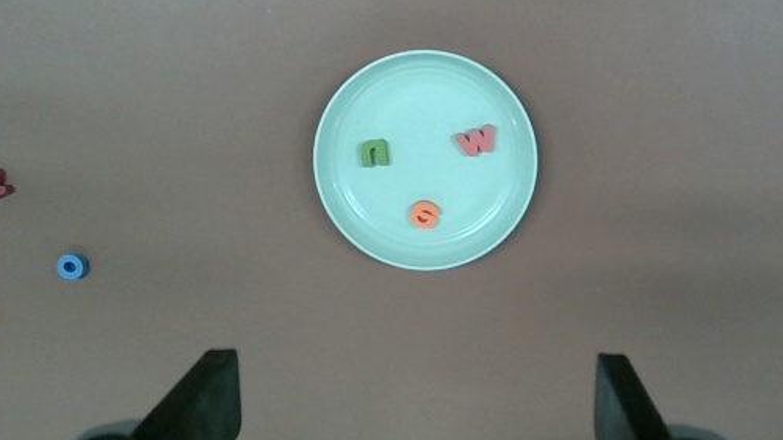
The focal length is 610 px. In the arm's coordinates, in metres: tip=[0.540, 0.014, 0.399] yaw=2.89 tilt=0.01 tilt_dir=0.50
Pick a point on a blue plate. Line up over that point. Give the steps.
Blue plate: at (425, 155)
Going straight down, the gripper lands at: (450, 157)
Gap right in the picture ≈ -0.024 m
Gap up in the picture ≈ 0.002 m
Picture right, in the arm's axes = (cos(yaw), sin(yaw)) = (cos(2.89), sin(2.89)) = (-0.969, 0.249)
Picture up, in the arm's axes = (-sin(yaw), cos(yaw)) = (-0.249, -0.969)
Move = gap right × picture right + gap up × picture up = -0.024 × (-0.969, 0.249) + 0.002 × (-0.249, -0.969) = (0.023, -0.008) m
Target = tip + move = (0.540, 0.014) + (0.023, -0.008) = (0.563, 0.006) m
Distance to move = √(0.023² + (-0.008)²) = 0.024 m
Lined up already (within 0.02 m)? 0.024 ≥ 0.02, so no
